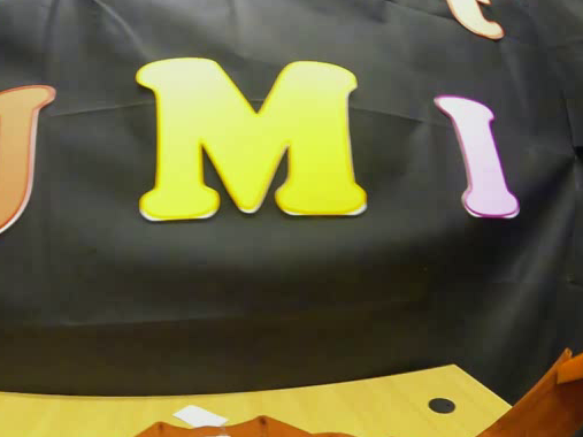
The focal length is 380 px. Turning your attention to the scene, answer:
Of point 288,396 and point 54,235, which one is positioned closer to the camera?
point 54,235

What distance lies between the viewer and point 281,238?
0.569m

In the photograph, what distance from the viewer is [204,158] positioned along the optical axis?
0.537 metres

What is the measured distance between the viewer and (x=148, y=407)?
20.32 inches

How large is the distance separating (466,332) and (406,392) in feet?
0.690

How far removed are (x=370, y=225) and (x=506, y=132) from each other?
44.2cm

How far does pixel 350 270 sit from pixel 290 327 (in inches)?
5.81

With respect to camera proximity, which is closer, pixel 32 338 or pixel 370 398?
pixel 32 338

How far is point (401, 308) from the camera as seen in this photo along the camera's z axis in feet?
2.130

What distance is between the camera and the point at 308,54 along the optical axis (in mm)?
584

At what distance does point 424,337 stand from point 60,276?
0.683m

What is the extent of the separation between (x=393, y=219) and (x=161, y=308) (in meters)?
0.420

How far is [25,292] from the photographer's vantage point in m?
0.462

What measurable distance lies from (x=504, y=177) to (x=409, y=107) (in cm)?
27.0

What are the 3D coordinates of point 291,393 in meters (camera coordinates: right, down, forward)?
(0.010, 0.359, 0.602)

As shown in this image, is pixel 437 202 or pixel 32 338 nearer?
pixel 32 338

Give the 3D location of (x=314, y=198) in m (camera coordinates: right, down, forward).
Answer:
(0.037, -0.037, 0.582)

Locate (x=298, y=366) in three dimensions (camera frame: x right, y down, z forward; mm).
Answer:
(19, 298, 613)

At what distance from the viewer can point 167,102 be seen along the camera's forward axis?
0.519 metres

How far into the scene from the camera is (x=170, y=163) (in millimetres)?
522

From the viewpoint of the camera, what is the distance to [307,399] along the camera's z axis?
22.95 inches
